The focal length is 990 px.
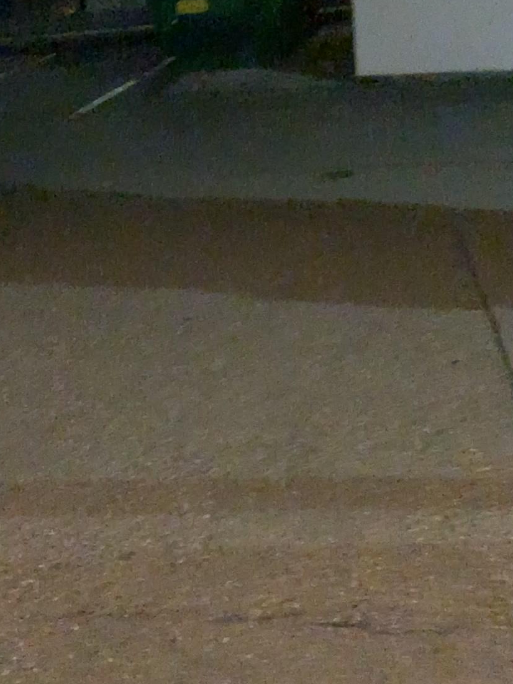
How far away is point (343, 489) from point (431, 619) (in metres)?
0.68

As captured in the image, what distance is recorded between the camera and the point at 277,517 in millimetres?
2809

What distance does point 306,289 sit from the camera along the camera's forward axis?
4776 millimetres

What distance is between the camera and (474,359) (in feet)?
12.4

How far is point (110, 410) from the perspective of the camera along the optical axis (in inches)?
142

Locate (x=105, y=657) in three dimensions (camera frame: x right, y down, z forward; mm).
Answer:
(-337, 704, 2290)

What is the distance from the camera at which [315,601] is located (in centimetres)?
241

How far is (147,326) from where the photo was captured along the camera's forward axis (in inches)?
174

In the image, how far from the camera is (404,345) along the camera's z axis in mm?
3977

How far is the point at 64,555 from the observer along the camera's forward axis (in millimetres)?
2734

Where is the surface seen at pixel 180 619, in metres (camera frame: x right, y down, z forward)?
(-0.18, 0.65, 2.40)

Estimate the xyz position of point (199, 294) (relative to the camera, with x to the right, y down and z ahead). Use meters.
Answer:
(-0.28, -0.24, 4.84)

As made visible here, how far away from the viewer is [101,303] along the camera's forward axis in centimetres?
482
